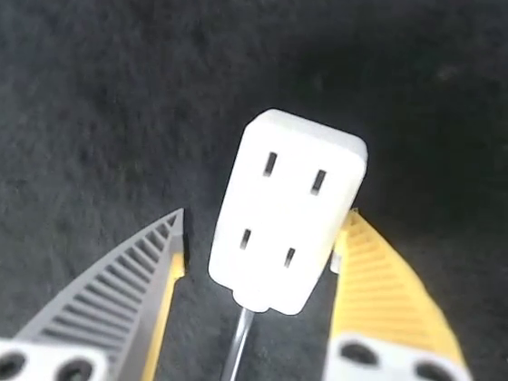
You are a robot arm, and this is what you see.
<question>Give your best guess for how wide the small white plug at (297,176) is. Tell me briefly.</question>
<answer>Probably around 2.9 cm.</answer>
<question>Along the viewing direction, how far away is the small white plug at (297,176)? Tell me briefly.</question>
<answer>Approximately 9.9 cm.</answer>
